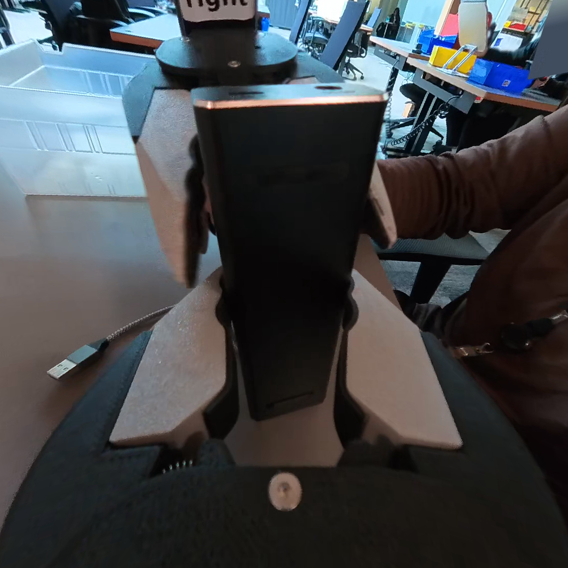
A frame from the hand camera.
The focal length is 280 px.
Report the depth value at the worktop at 44,268. Measure in m. Tell me briefly.

Along the camera's viewing axis, the worktop at 44,268 is 0.240 m out.

Is the loose USB plug at 72,359 at less than 0.1 m from the camera?

Nope

Find the distance between the hub at 286,177 and the camera. Measure in m. Tell me briefly.

Relative to the camera, the hub at 286,177 sits at a depth of 0.078 m.

